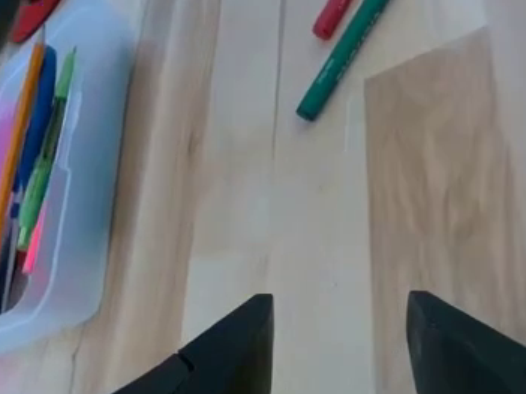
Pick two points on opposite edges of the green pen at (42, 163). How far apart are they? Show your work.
Real span ≈ 13.5 cm
Edge pixels: (18, 250), (76, 49)
Apparent span = √((76 − 18)² + (250 − 49)²) = 209 px
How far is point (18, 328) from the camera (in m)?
0.231
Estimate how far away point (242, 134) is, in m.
0.220
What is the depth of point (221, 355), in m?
0.074
